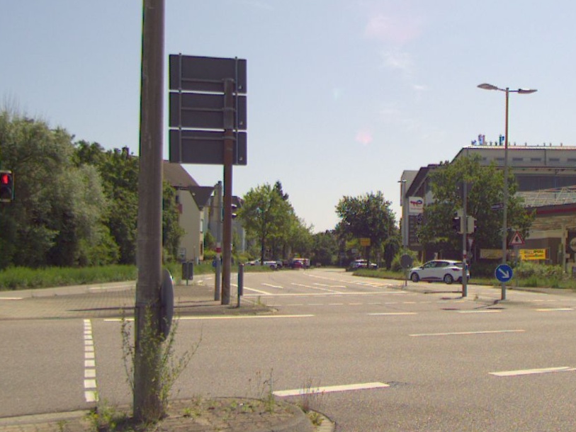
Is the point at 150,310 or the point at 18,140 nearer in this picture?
the point at 150,310

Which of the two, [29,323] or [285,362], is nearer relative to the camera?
[285,362]

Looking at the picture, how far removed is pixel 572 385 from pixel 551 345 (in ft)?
11.6

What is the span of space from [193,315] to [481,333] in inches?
231

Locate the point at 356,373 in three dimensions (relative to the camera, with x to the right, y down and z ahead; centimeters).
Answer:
(81, 180, 816)

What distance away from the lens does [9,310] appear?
14.7 meters

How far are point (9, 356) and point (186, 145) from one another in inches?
456

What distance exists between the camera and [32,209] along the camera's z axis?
148ft

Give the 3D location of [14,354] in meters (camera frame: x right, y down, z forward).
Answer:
(-3.48, 1.71, 9.10)

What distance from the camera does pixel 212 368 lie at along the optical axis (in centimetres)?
840

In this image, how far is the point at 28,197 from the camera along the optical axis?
43.8m

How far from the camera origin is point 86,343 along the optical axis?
33.6 ft

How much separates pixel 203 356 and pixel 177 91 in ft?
39.3

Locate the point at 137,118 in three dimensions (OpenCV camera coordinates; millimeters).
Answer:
(-1245, -770, 5943)

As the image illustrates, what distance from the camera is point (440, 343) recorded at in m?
11.1

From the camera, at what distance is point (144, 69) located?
5968 mm

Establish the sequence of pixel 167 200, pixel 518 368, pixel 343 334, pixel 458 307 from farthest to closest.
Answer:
pixel 167 200, pixel 458 307, pixel 343 334, pixel 518 368

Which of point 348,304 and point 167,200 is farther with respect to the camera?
point 167,200

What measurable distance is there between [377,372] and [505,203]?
48311 mm

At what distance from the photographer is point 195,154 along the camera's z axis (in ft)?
65.3

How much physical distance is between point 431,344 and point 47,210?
125 ft

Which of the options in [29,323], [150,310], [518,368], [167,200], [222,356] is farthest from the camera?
[167,200]

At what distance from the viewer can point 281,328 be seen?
12.5 m
